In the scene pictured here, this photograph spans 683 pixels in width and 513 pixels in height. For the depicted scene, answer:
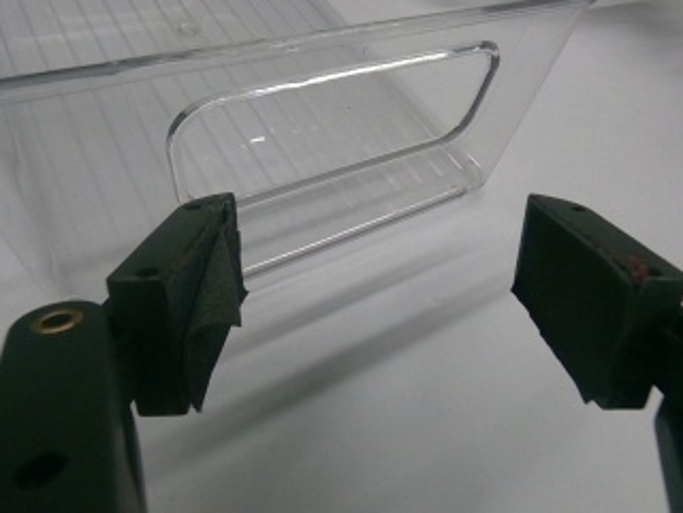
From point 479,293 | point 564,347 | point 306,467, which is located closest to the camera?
point 564,347

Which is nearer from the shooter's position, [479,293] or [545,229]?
[545,229]

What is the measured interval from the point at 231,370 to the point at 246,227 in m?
0.049

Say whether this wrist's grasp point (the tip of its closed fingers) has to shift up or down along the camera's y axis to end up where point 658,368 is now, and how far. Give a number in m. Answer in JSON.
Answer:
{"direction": "down", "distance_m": 0.023}

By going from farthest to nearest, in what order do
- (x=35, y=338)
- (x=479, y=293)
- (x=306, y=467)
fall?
(x=479, y=293)
(x=306, y=467)
(x=35, y=338)

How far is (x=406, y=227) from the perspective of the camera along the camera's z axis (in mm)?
168

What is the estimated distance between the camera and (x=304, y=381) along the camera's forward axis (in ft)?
0.431

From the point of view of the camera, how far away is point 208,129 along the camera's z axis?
0.587ft

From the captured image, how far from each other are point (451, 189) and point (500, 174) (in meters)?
0.028

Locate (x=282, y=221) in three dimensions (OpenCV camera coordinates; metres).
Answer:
(-0.020, -0.012, 0.160)

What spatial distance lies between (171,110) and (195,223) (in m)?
0.021

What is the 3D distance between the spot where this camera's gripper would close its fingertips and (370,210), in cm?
6.2

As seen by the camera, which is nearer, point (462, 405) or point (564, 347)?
point (564, 347)

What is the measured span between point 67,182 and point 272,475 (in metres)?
0.082

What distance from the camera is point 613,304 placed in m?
0.075

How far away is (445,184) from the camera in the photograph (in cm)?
18.2

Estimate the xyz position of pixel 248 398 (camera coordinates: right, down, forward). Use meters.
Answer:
(-0.025, 0.038, 0.126)

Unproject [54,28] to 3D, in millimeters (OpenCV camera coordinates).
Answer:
(-121, -96, 199)

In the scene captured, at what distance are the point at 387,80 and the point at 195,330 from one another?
173 mm

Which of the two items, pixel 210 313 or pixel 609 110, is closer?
pixel 210 313

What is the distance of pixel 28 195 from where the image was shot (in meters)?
0.085

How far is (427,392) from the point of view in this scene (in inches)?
5.31

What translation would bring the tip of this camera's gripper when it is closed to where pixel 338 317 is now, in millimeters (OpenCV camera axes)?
(-10, 23, 37)

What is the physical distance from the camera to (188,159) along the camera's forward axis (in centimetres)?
16.9

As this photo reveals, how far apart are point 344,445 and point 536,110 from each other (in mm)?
184

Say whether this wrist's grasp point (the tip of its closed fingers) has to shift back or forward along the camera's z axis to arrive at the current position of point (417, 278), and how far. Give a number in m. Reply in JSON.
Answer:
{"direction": "forward", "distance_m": 0.049}

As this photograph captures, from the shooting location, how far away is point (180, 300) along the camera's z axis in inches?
2.96
